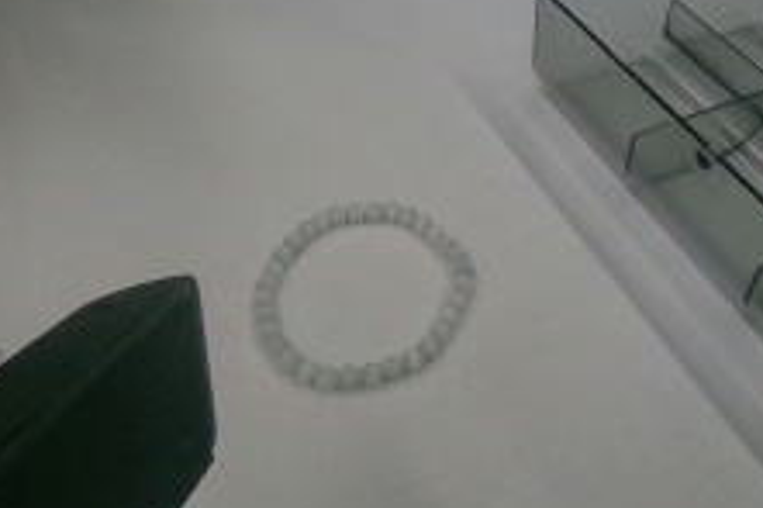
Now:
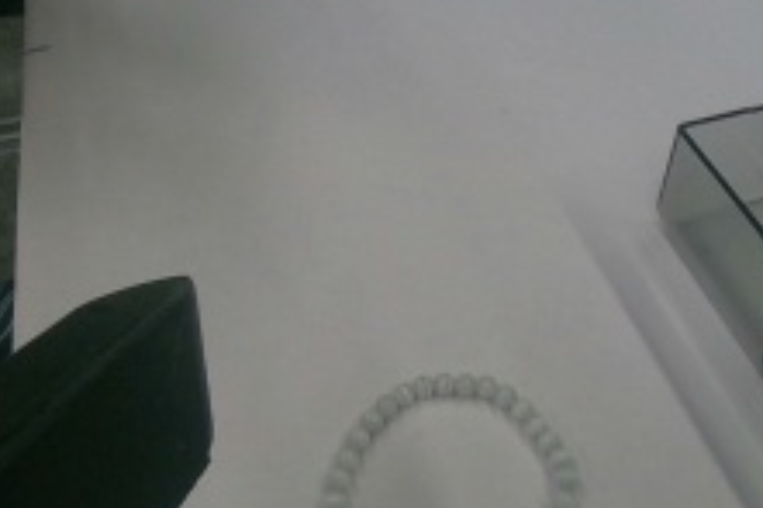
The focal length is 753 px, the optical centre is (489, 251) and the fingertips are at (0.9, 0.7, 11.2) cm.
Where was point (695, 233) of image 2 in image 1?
[574, 89]
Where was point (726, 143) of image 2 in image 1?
out of view
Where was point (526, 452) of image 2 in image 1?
[428, 256]
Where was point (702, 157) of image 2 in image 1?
[564, 9]
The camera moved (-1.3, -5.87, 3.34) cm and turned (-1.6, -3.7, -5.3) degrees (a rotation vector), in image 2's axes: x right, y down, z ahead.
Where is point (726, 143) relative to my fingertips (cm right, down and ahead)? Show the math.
In image 1: out of view, so can't triangulate
Estimated depth ≈ 22.7 cm
Right of the camera = (x - centre x) * depth / focal length = (726 - 489) * 22.7 / 753 = 7.1 cm
Down from the camera = (y - centre y) * depth / focal length = (143 - 251) * 22.7 / 753 = -3.3 cm
From the fingertips = (right, down, depth) - fingertips = (7.1, -3.3, 22.7) - (0.9, 0.7, 11.2) = (6.2, -4.0, 11.5) cm
Between the fingers? no
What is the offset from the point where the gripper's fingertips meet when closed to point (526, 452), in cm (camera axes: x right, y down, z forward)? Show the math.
In image 1: (428, 256)
Lens distortion: small
Corrected for the turn = (428, 256) rotated by (1.6, 3.7, 5.3) degrees = (477, 232)
Shift in y = 232 - 452 = -220 px
Pixels from centre = 232 - 251 = -19 px
Depth = (focal length * move down - pixels from centre * move ahead) / shift = (753 * (-5.87) - (-19) * 3.34) / (-220) = (-4420.11 - (-63.46)) / (-220) = -4356.65 / (-220) = 19.8 cm
Right of the camera = (x - centre x) * depth / focal length = (526 - 489) * 19.8 / 753 = 1.0 cm
Down from the camera = (y - centre y) * depth / focal length = (452 - 251) * 19.8 / 753 = 5.3 cm
From the fingertips = (right, down, depth) - fingertips = (1.0, 5.3, 19.8) - (0.9, 0.7, 11.2) = (0.1, 4.6, 8.6) cm
Between the fingers? no
